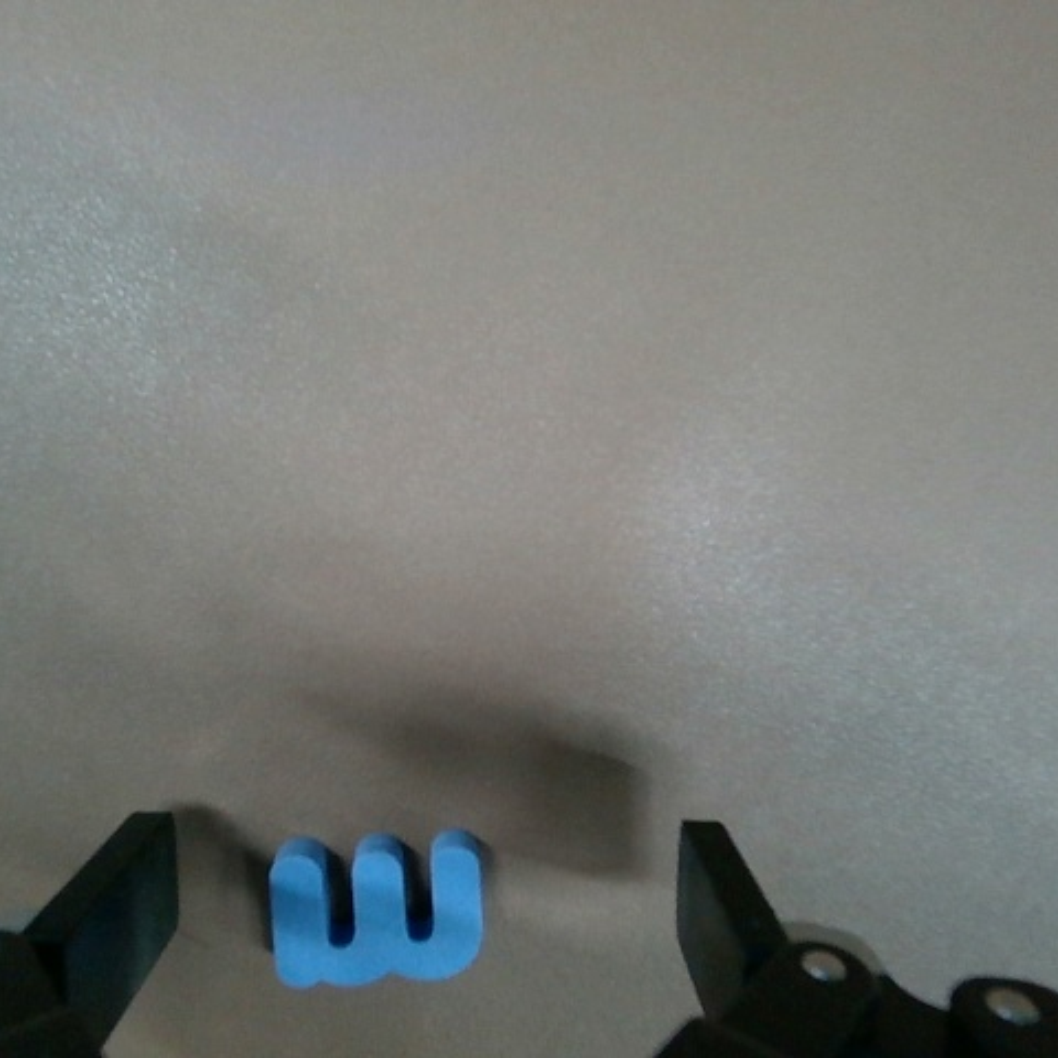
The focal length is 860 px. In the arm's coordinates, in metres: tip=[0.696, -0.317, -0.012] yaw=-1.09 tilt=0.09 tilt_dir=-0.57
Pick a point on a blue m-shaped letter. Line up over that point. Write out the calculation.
Blue m-shaped letter: at (380, 907)
Spot straight below the gripper: (429, 861)
Offset right in the picture ~ -0.009 m
Offset up in the picture ~ -0.001 m
Picture right, in the arm's axes = (cos(yaw), sin(yaw)) = (cos(-1.09), sin(-1.09)) = (0.462, -0.887)
Picture up, in the arm's axes = (-sin(yaw), cos(yaw)) = (0.887, 0.462)
Move = offset right * picture right + offset up * picture up = -0.009 * (0.462, -0.887) + (-0.001) * (0.887, 0.462) = (-0.005, 0.008) m
Target = tip + move = (0.696, -0.317) + (-0.005, 0.008) = (0.691, -0.309) m
Length of the move = sqrt((-0.005)**2 + 0.008**2) = 0.009 m
Already lined up (within 0.02 m)? 0.009 < 0.02, so yes
